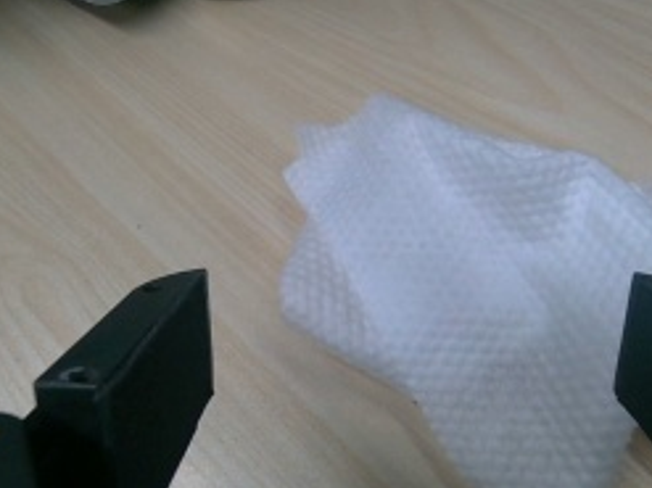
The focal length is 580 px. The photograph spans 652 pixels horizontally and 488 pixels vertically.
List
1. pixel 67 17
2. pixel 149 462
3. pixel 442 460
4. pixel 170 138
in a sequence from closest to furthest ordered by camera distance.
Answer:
pixel 149 462 < pixel 442 460 < pixel 170 138 < pixel 67 17

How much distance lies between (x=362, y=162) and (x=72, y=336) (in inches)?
4.14

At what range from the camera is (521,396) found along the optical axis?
139 mm

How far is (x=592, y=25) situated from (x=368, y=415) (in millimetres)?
167

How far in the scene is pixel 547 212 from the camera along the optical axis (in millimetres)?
150

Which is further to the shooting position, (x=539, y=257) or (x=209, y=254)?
(x=209, y=254)

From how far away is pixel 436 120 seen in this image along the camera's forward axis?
170 mm

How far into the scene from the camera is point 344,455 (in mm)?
151

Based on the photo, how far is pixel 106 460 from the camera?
0.064m

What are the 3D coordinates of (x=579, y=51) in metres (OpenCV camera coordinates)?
(0.093, -0.070, 0.206)

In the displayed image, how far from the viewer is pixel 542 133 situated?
19.0 cm

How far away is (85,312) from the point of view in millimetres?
186

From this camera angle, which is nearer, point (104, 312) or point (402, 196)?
point (402, 196)

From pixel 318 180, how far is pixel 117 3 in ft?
0.486

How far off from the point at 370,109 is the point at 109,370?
14.2 centimetres

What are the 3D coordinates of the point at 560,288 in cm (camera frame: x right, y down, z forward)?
(6.0, 1.2, 14.4)

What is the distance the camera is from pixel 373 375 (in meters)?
0.153

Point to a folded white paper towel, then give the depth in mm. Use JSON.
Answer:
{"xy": [473, 328], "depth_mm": 146}
